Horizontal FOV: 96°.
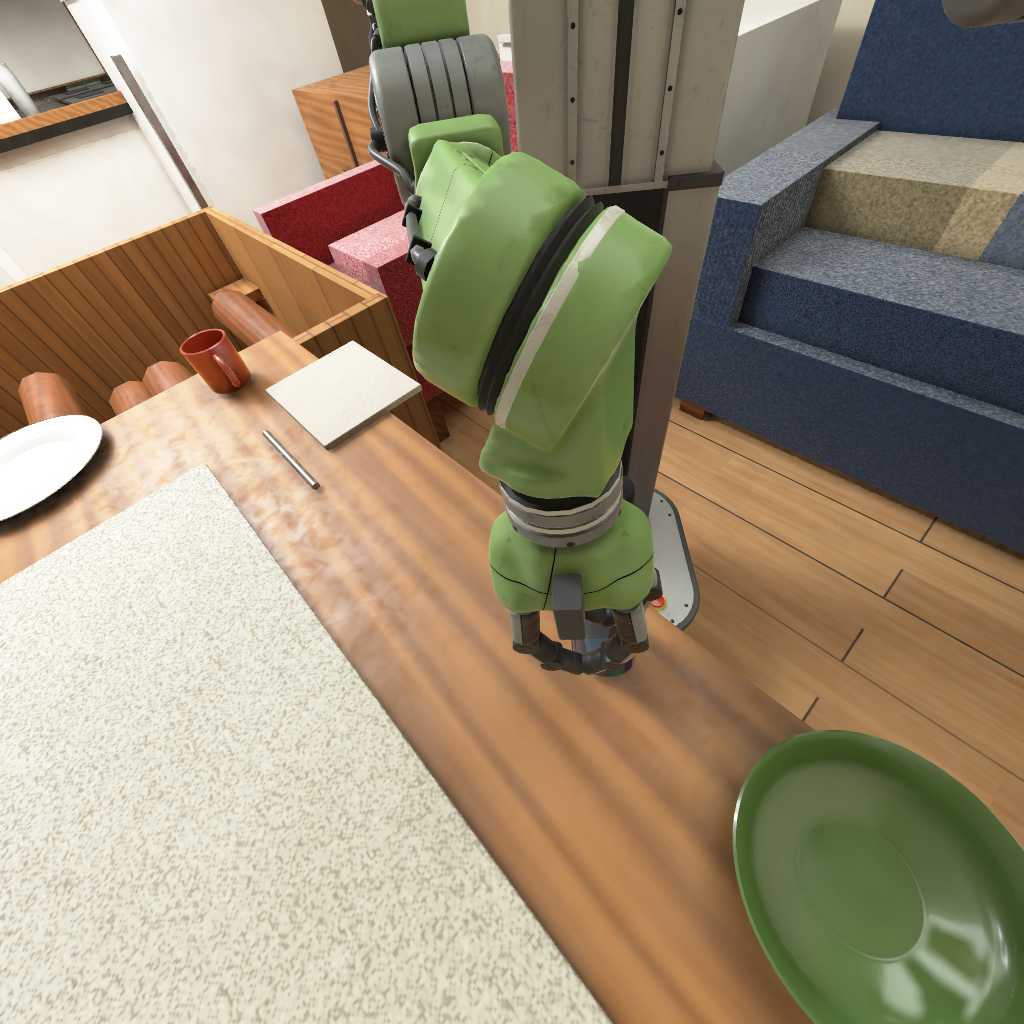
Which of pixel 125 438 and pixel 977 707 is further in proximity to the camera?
pixel 977 707

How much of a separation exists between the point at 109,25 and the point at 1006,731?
405.1cm

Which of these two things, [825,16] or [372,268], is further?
[825,16]

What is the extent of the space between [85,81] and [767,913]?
5.31 m

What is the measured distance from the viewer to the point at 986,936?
1.003 ft

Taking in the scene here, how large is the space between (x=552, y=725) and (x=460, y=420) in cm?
160.6

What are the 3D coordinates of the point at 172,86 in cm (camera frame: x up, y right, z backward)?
(203.9, -162.7, -219.2)

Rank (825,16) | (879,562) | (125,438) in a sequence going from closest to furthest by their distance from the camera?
(125,438) → (879,562) → (825,16)

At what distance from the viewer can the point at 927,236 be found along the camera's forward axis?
3.994ft

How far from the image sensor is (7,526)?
71.2cm

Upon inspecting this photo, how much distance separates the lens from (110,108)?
8.304 ft

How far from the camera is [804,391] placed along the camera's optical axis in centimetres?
136.7

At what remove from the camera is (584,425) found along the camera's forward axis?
0.16 metres

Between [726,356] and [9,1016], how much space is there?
1.80 m

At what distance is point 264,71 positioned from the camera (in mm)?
2383

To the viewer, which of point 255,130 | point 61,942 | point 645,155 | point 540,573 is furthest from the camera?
point 255,130

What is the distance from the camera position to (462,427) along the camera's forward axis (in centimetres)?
188.1

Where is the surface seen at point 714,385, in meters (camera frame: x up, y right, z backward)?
(0.439, 0.702, -1.587)

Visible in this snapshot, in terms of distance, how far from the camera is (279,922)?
0.36m

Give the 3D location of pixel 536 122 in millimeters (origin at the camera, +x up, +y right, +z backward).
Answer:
(474, 30, -557)

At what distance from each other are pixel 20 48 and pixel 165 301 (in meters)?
2.94

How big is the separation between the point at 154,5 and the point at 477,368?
3303mm
